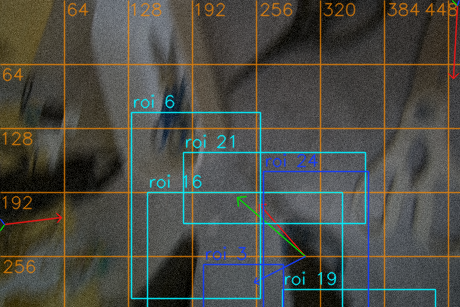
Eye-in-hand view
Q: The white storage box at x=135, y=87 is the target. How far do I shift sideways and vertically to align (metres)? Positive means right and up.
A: -0.166, 0.012
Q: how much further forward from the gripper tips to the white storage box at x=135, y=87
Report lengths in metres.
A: 0.248
